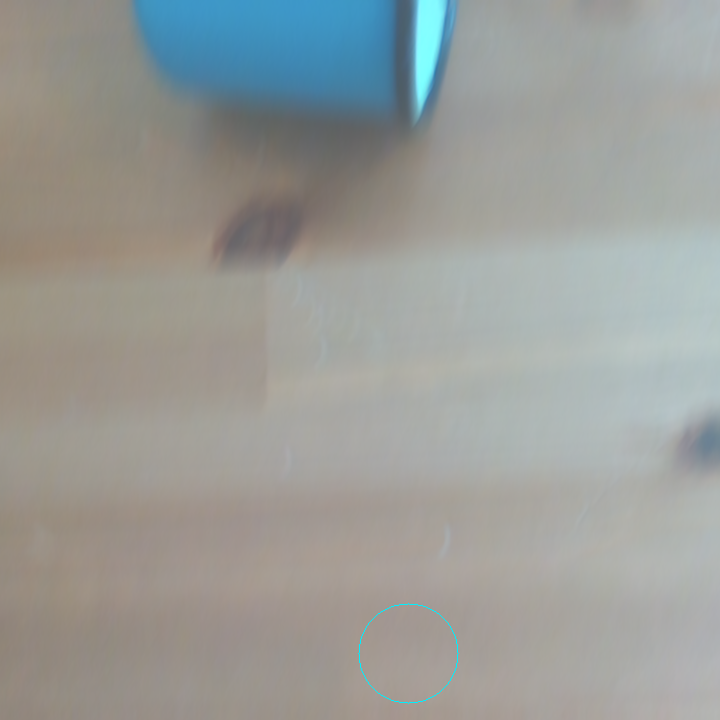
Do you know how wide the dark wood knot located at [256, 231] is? 1.9 cm
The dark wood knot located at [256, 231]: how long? 2.6 cm
